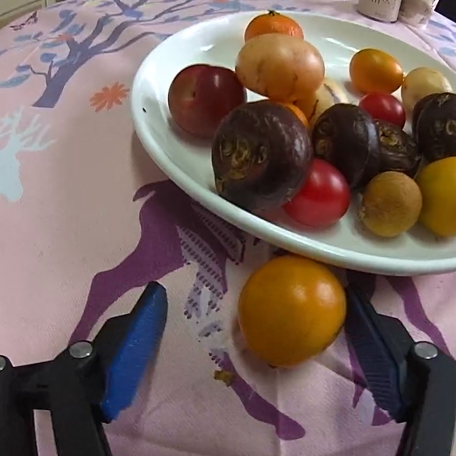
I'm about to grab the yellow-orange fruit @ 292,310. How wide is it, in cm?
3.6 cm
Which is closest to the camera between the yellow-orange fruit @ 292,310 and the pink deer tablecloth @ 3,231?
the yellow-orange fruit
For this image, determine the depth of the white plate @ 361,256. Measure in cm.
9.7 cm
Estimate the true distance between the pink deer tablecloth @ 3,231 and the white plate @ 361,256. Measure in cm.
17.2 cm
